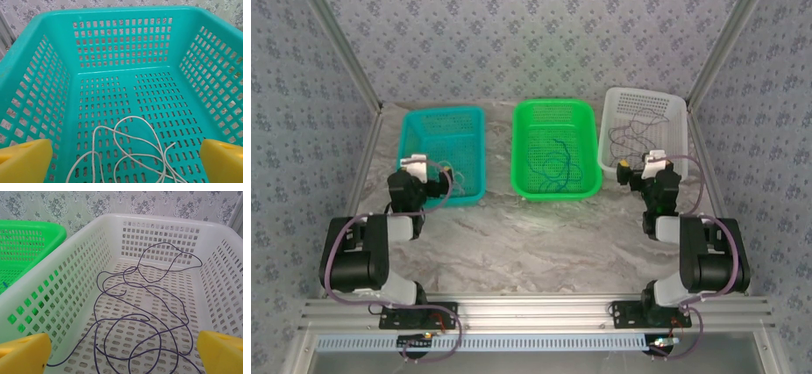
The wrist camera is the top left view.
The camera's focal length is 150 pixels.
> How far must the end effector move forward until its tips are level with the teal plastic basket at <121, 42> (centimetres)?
19.3 centimetres
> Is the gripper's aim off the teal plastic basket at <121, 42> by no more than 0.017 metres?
no
